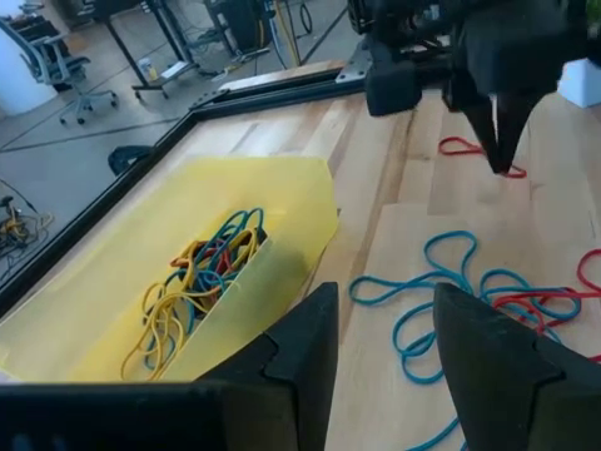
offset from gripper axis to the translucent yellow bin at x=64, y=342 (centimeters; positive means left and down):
[25.7, 15.4]
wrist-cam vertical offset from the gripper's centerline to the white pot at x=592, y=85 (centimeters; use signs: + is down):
-5.3
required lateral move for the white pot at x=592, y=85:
right
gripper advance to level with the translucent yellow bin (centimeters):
19.4
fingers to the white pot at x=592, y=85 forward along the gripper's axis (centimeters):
32.0
